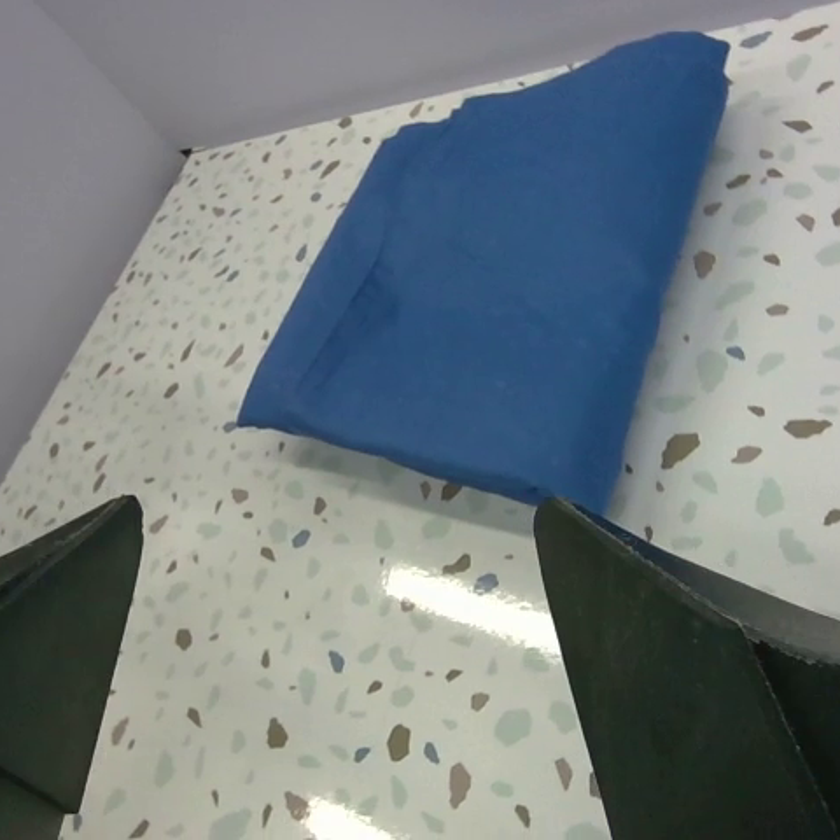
Question: How far are you from the cloth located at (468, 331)? Measure from the fingertips. (Unit: centimetres)
Answer: 27.2cm

